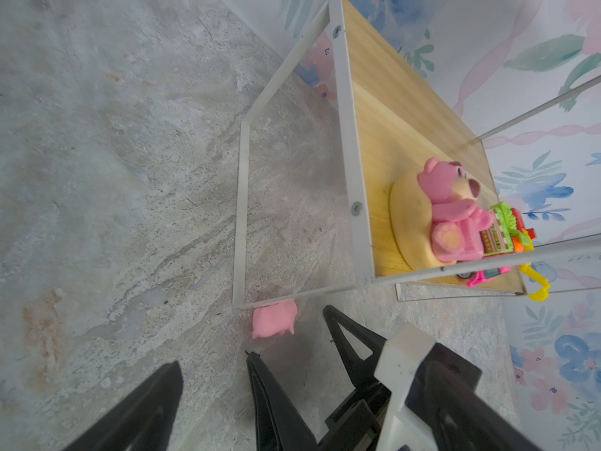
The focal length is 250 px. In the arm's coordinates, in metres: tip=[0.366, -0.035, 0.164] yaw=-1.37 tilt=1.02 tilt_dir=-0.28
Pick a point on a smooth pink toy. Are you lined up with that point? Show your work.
Smooth pink toy: at (273, 318)
Going straight down, the gripper lands at: (186, 359)
Offset right in the picture ≈ 0.076 m
Offset up in the picture ≈ 0.032 m
Picture right, in the arm's axes = (cos(yaw), sin(yaw)) = (cos(-1.37), sin(-1.37)) = (0.199, -0.980)
Picture up, in the arm's axes = (-sin(yaw), cos(yaw)) = (0.980, 0.199)
Move = offset right * picture right + offset up * picture up = 0.076 * (0.199, -0.980) + 0.032 * (0.980, 0.199) = (0.046, -0.068) m
Goal = tip + move = (0.366, -0.035) + (0.046, -0.068) = (0.412, -0.103) m
Distance to move = sqrt(0.046^2 + (-0.068)^2) = 0.082 m
Lined up (within 0.02 m)? 0.082 >= 0.02, so no
